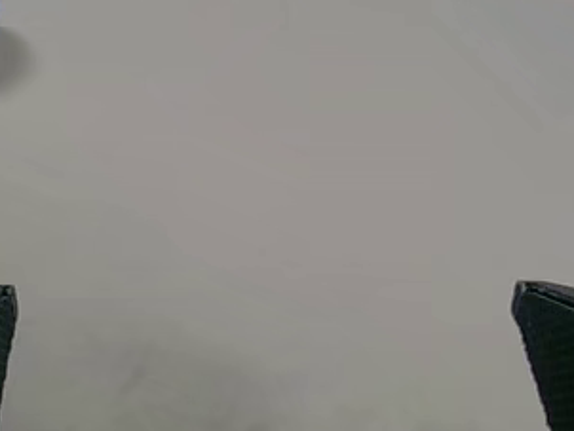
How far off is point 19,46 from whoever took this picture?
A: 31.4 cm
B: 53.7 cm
A
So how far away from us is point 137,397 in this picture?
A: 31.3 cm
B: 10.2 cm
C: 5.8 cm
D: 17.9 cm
D
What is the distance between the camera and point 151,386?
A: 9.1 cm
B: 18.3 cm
B
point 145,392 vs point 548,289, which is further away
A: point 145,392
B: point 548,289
A
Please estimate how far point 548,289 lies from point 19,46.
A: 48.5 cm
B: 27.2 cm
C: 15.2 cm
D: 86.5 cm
B
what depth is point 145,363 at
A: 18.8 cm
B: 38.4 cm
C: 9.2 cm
A
